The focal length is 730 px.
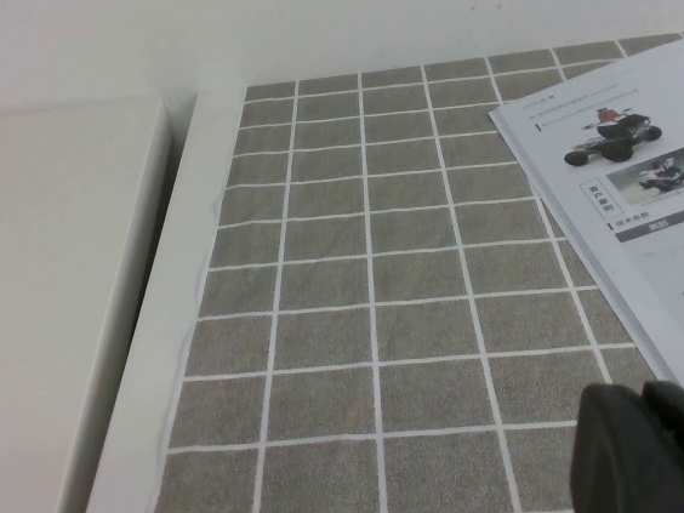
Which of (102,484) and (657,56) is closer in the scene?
(102,484)

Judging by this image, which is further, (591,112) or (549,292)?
(591,112)

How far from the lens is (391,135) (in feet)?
1.628

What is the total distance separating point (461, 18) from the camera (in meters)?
0.552

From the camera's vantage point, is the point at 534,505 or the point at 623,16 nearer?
the point at 534,505

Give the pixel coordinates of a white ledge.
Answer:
(33, 292)

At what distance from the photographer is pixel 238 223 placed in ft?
1.432

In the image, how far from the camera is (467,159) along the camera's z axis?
0.461 meters

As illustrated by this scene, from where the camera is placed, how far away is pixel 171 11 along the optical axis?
0.539 m

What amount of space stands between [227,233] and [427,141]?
0.491ft

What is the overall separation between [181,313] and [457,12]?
1.049ft

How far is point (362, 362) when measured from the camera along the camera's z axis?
33.9 cm

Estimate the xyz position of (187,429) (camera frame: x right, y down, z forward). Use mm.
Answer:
(-67, 76, 320)

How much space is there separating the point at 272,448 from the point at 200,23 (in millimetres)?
356

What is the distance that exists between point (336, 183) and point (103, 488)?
22.9 centimetres

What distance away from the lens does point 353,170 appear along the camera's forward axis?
46.8 centimetres

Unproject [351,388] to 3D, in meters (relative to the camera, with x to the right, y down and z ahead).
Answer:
(0.004, 0.059, 0.327)

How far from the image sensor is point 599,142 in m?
0.436
